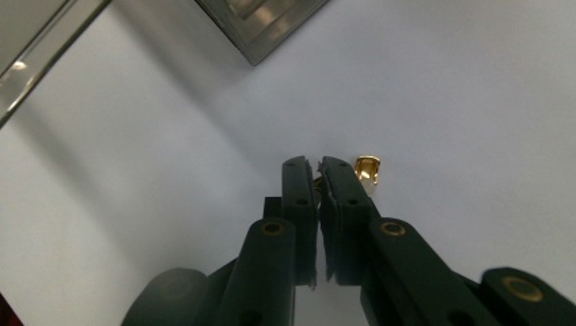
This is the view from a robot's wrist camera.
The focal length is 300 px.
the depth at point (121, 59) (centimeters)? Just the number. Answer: 13.0
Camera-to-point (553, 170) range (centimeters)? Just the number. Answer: 10.9
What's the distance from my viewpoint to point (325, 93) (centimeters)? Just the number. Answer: 11.9
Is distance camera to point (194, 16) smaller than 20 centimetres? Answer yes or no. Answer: Yes.
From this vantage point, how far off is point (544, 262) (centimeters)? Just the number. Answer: 10.9
